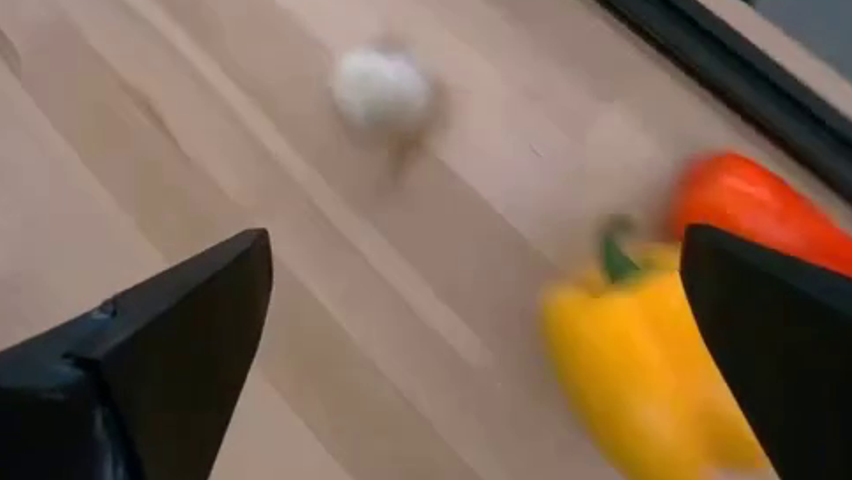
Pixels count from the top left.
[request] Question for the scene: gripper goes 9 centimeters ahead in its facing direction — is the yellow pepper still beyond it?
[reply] No
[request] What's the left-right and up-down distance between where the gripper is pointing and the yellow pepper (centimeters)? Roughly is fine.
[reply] 6 centimeters right, then 7 centimeters down
